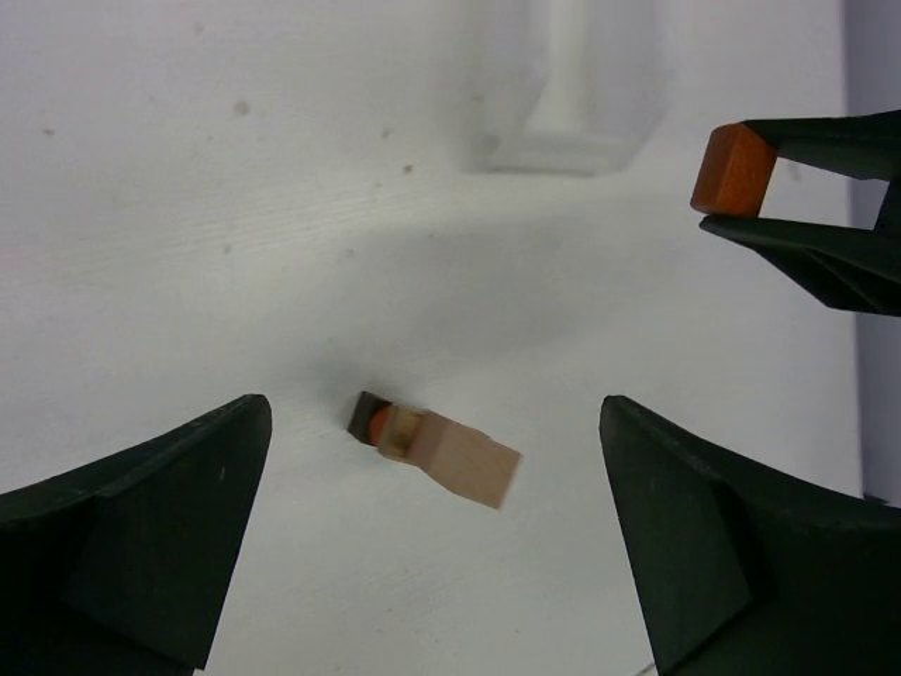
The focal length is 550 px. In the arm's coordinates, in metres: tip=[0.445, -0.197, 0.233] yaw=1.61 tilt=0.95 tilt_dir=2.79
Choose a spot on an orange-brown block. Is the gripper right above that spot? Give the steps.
Orange-brown block: pixel (739, 161)
Spot straight below the gripper: (274, 382)
Gap right in the picture ≈ 0.137 m
Gap up in the picture ≈ 0.098 m
Picture right, in the arm's axes = (cos(yaw), sin(yaw)) = (cos(1.61), sin(1.61)) = (-0.039, 0.999)
Picture up, in the arm's axes = (-sin(yaw), cos(yaw)) = (-0.999, -0.039)
Move = gap right × picture right + gap up × picture up = 0.137 × (-0.039, 0.999) + 0.098 × (-0.999, -0.039) = (-0.103, 0.133) m
Goal = tip + move = (0.445, -0.197) + (-0.103, 0.133) = (0.342, -0.064) m
Distance to move = √((-0.103)² + 0.133²) = 0.168 m
Lined up (within 0.02 m)? 0.168 ≥ 0.02, so no
